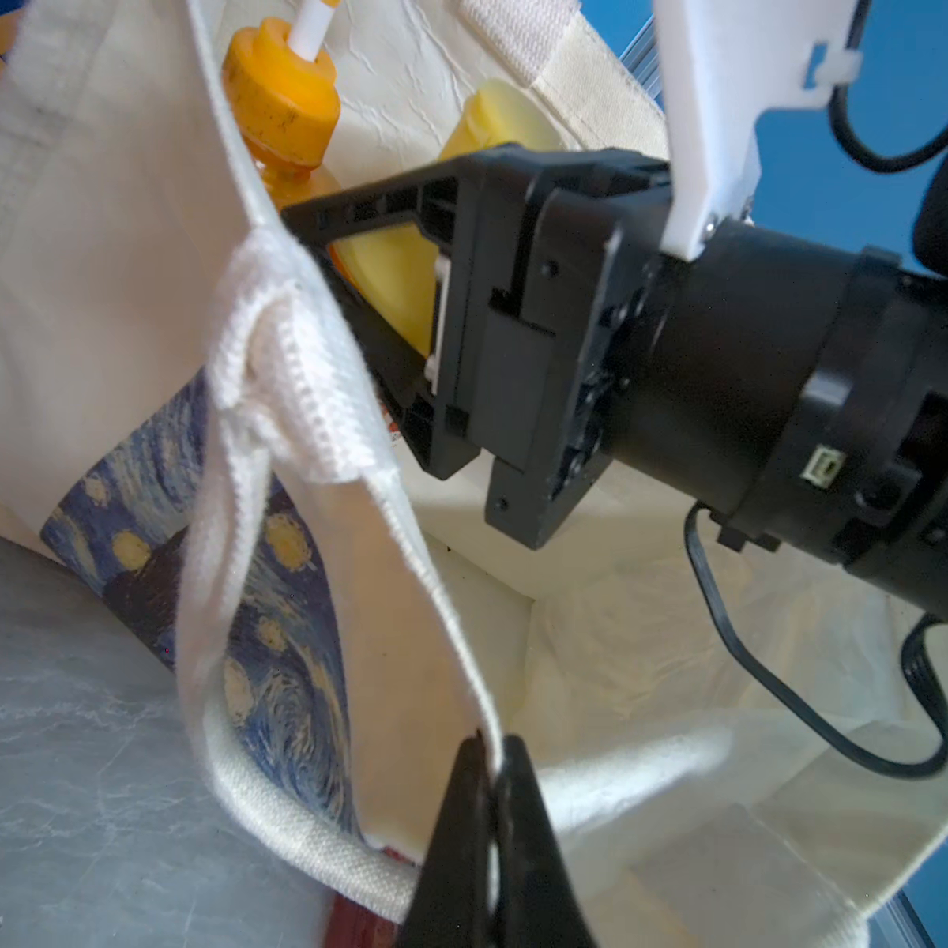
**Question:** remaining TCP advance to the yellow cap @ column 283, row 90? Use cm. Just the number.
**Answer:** 13.0

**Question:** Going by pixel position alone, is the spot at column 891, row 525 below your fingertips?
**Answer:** no

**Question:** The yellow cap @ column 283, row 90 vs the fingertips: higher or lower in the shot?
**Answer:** higher

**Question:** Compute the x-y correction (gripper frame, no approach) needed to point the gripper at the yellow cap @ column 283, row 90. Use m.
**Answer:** 0.065 to the left, then 0.110 up

